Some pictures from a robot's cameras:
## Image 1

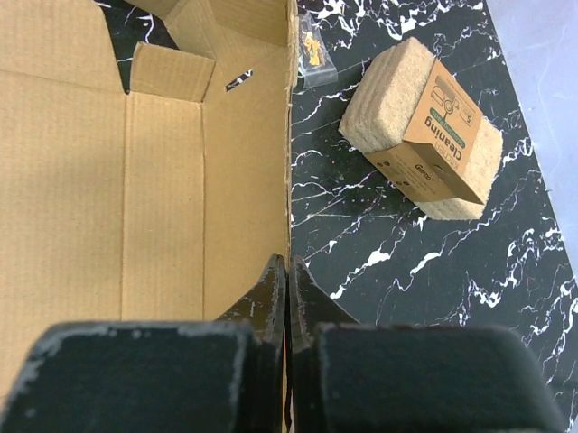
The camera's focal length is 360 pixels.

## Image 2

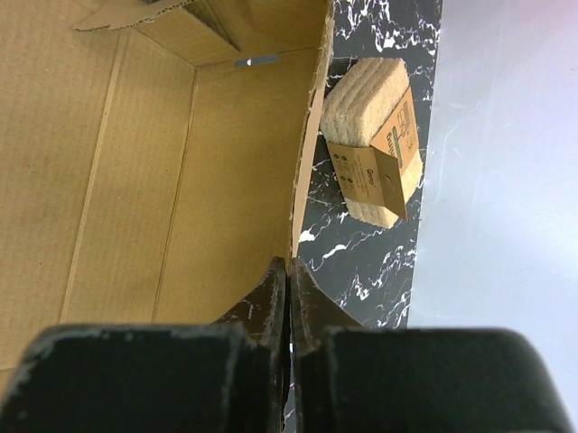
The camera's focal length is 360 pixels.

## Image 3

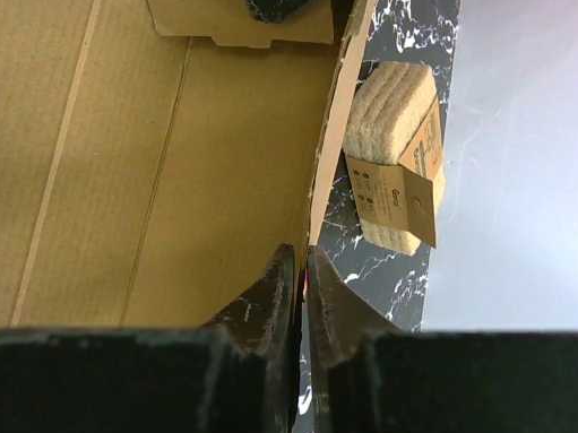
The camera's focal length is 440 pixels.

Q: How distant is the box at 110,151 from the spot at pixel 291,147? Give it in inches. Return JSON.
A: {"estimate_in": 3.0}
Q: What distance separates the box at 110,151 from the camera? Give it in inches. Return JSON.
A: {"estimate_in": 7.3}
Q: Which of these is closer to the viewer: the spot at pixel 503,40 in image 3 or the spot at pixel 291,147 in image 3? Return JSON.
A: {"estimate": "spot at pixel 291,147 in image 3"}
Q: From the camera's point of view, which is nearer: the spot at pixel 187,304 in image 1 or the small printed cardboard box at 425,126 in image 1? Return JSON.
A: {"estimate": "spot at pixel 187,304 in image 1"}
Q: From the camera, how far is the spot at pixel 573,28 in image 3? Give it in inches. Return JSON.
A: {"estimate_in": 19.9}
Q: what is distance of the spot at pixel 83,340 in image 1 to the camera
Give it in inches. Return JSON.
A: {"estimate_in": 1.3}
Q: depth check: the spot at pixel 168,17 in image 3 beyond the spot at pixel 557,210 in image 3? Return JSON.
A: {"estimate": false}
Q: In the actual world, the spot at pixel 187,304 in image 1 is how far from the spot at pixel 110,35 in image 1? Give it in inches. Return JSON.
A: {"estimate_in": 6.6}
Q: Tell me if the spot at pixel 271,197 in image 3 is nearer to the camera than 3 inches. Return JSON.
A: {"estimate": false}
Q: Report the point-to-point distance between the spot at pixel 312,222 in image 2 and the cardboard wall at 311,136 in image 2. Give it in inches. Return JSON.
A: {"estimate_in": 8.4}
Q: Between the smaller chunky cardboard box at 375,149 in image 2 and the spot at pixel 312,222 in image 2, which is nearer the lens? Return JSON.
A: {"estimate": "smaller chunky cardboard box at 375,149 in image 2"}
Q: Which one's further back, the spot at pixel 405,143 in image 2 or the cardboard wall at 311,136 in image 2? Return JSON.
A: {"estimate": "spot at pixel 405,143 in image 2"}
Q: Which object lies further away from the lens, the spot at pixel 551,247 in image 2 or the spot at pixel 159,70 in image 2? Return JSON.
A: {"estimate": "spot at pixel 551,247 in image 2"}
